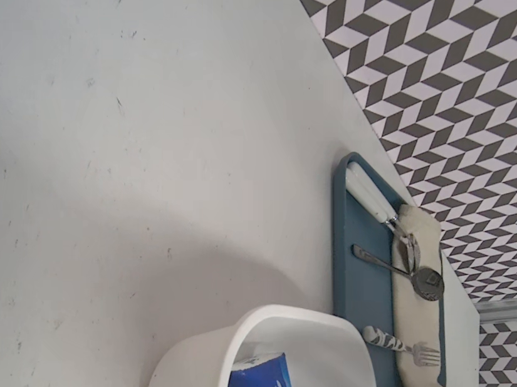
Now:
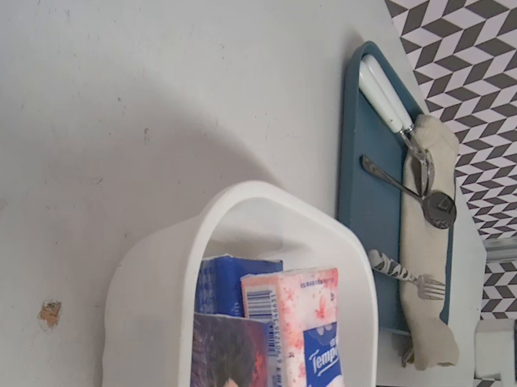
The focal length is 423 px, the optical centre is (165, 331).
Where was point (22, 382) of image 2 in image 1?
out of view
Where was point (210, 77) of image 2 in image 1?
[219, 199]
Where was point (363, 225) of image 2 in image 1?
[357, 304]
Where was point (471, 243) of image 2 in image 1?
[462, 308]
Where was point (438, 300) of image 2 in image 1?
[435, 366]
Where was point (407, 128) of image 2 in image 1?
[391, 218]
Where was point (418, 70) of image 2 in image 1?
[398, 163]
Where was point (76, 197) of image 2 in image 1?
[113, 310]
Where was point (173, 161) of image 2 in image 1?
[190, 271]
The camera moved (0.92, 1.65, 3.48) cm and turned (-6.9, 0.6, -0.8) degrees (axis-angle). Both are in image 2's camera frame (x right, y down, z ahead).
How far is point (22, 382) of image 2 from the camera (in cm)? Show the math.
In image 1: out of view, so can't triangulate
Estimated depth ≈ 16.1 cm
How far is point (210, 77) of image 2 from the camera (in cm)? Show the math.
In image 1: (219, 199)
Lens distortion: small, but non-square pixels can throw off triangulation
Estimated depth ≈ 23.1 cm
